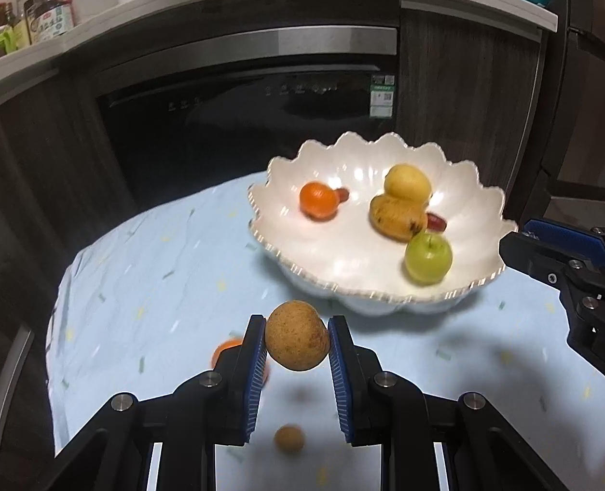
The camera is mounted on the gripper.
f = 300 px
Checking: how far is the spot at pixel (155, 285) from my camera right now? It's about 0.301 meters away.
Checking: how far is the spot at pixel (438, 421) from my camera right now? It's about 0.063 meters away.
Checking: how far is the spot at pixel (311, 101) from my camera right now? It's about 0.483 meters away.
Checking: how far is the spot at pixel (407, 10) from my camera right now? It's about 0.351 meters away.
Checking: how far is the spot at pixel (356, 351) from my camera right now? It's about 0.093 meters away.
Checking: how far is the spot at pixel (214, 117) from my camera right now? It's about 0.500 meters away.
